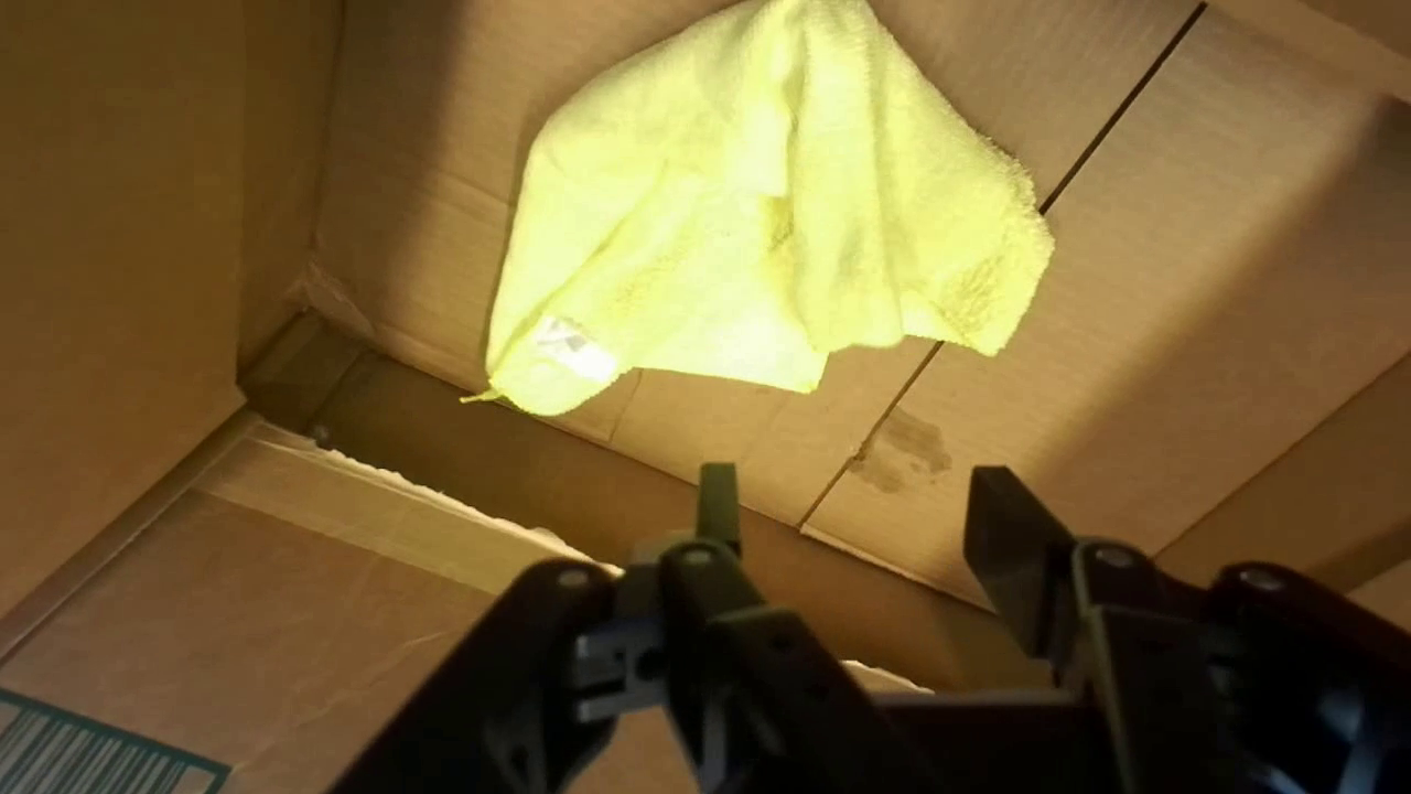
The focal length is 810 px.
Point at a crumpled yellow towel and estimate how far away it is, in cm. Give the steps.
Location: (717, 243)
Endpoints: (513, 220), (1026, 174)
Span in the image = sqrt((1026 - 513)^2 + (220 - 174)^2) = 515 px
Actual span: about 20.6 cm
Depth = focal length * actual span / span in the image = 810 * 20.6 / 515 = 32.4 cm
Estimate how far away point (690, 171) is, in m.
0.303
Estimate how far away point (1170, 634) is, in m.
0.098
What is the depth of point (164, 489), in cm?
30.6
